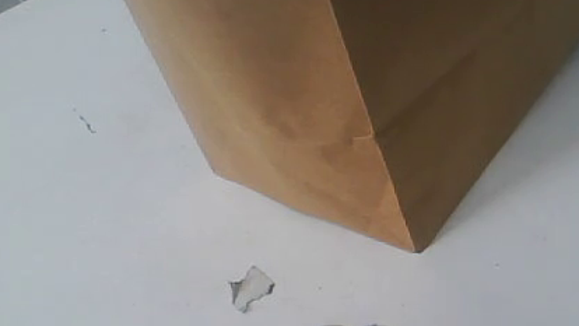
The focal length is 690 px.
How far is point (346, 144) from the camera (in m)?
0.272
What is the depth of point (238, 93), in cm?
29.2
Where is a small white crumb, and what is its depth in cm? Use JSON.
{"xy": [251, 287], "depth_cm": 32.2}
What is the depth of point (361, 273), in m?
0.311
